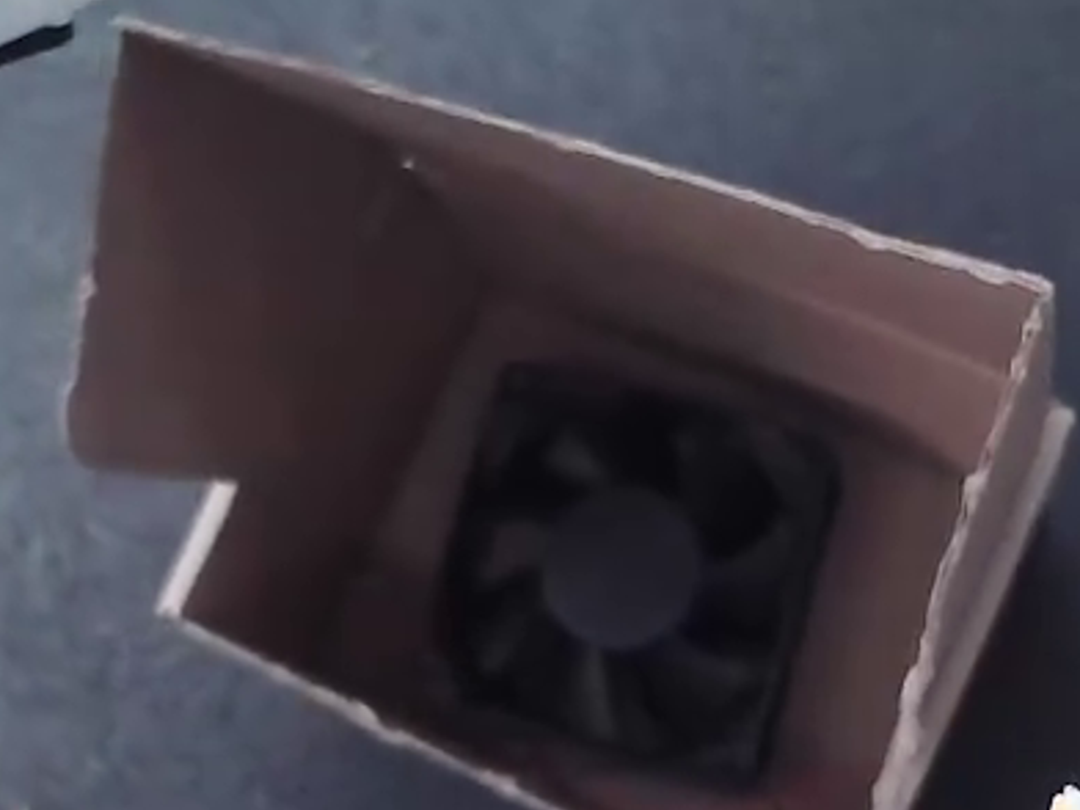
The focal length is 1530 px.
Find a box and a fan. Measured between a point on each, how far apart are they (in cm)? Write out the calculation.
Box: pixel (279, 268), depth: about 32.7 cm
Fan: pixel (640, 579), depth: about 38.2 cm
Difference across the image: about 10.9 cm
Depth difference = 38.2 - 32.7 = 5.5 cm
Total distance = sqrt(difference across the image^2 + depth difference^2) = sqrt(10.9^2 + 5.5^2) = 12.2 cm
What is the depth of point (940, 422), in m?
0.35
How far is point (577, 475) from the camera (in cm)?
39.8
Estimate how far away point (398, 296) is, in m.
0.39
